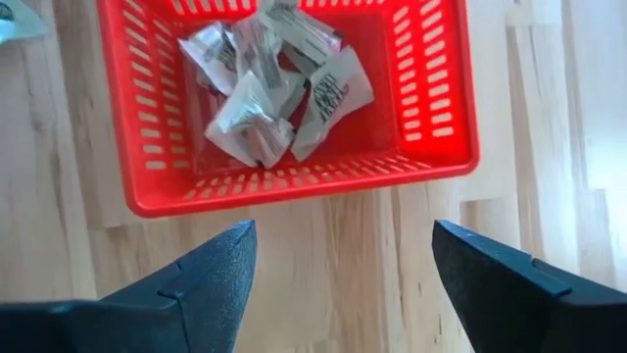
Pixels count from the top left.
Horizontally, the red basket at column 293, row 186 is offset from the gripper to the left.
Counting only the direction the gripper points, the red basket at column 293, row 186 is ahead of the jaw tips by 0.03 metres.
